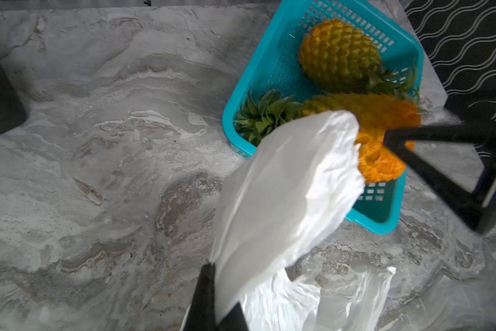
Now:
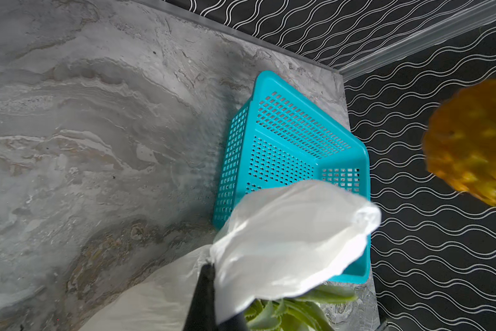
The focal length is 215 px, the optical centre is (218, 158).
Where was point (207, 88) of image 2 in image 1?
[240, 54]
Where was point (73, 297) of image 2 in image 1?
[161, 234]
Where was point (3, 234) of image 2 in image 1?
[108, 188]
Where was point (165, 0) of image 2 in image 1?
out of view
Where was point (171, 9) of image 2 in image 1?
[195, 2]
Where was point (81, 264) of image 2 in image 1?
[163, 209]
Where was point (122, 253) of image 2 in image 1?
[193, 200]
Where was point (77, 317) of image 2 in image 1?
[167, 250]
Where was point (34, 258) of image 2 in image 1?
[130, 205]
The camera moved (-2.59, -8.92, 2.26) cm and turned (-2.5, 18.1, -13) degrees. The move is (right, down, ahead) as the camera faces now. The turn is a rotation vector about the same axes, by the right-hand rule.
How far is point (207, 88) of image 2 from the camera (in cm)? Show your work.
Match in image 1: (240, 54)
Lens distortion: small, but non-square pixels can throw off triangulation
Depth ≈ 38.2 cm
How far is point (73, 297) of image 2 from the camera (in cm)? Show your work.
Match in image 1: (161, 234)
Lens distortion: small, but non-square pixels can throw off triangulation
Depth ≈ 24.2 cm
